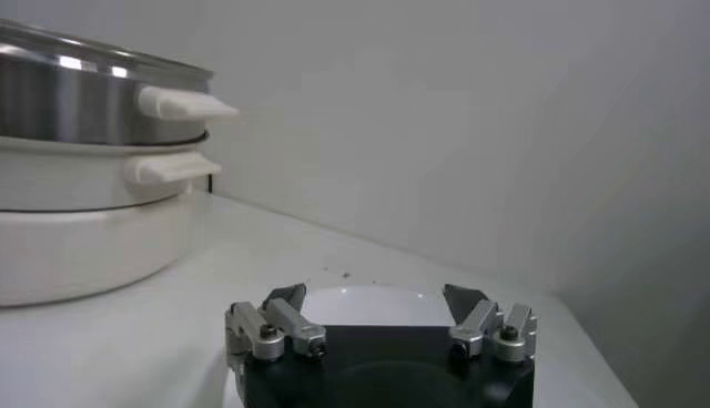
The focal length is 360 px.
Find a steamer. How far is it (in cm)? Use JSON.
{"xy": [78, 105], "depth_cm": 26.8}
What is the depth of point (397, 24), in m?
0.55
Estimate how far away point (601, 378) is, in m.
0.40
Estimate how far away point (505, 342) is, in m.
0.15
